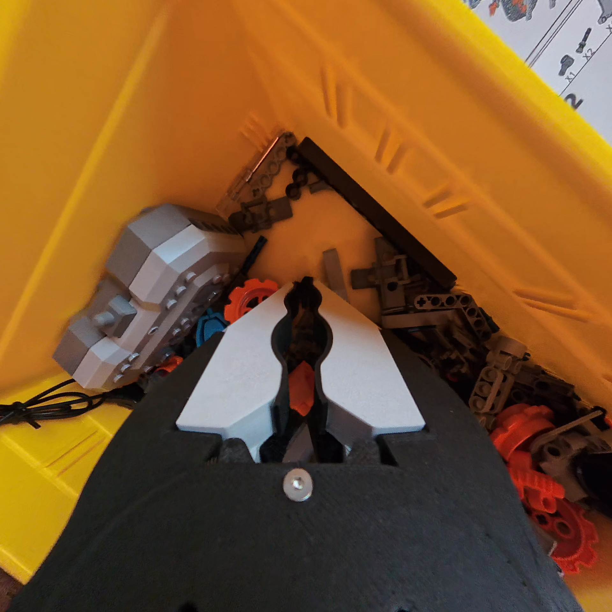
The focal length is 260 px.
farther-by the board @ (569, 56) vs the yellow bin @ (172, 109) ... 0.025 m
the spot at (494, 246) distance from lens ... 0.080 m
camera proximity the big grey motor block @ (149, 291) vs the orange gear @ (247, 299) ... the big grey motor block
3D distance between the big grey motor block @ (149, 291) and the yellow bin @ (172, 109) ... 0.065 m
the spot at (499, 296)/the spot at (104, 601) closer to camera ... the spot at (104, 601)
